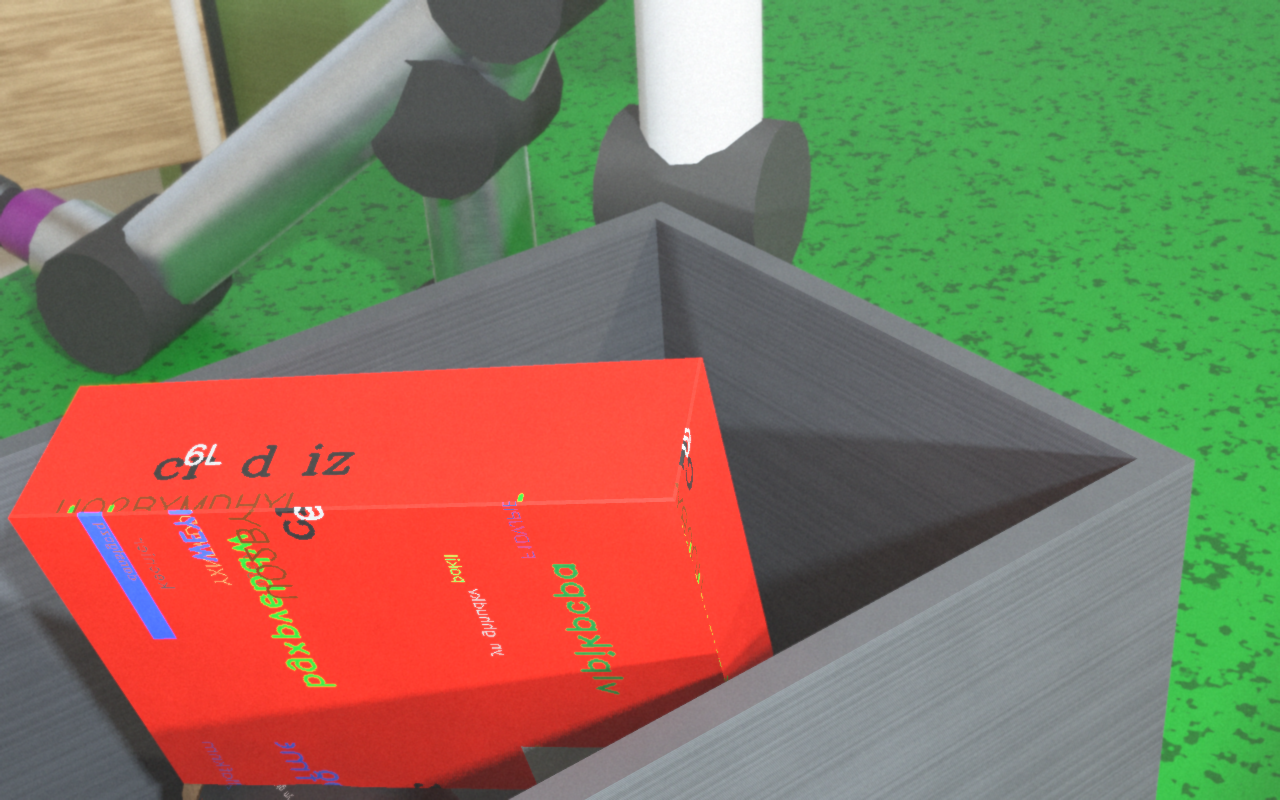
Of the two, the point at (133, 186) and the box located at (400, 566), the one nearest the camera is the box located at (400, 566).
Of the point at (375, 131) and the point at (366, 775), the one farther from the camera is the point at (375, 131).
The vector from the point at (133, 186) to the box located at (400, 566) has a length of 270.9 cm.
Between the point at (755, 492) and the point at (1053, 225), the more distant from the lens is the point at (1053, 225).
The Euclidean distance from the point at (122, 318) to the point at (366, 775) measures 59.5 cm.
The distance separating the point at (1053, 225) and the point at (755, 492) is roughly 55.4 cm.
